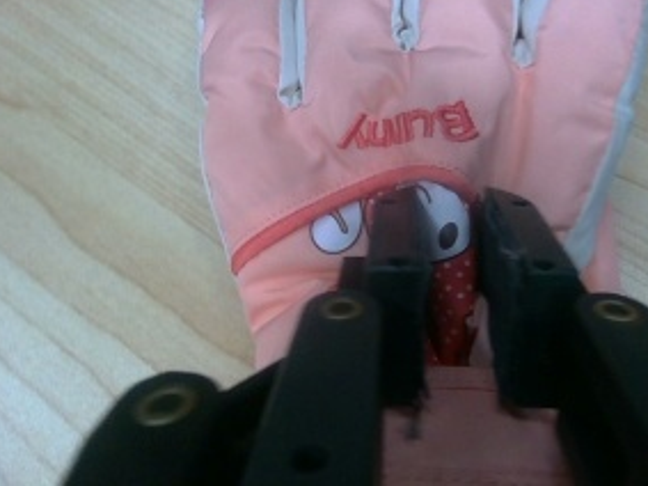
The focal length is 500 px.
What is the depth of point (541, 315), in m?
0.074
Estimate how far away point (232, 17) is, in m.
0.111
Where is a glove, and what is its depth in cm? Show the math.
Pixel: (394, 79)
Opposite edges: (204, 151), (621, 151)
Size in pixels = 621 - 204 = 417 px
Real size ≈ 9.2 cm
Distance from the camera = focal length * real size / size in pixels = 500 * 9.2 / 417 = 11.0 cm
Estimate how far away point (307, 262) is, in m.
0.094
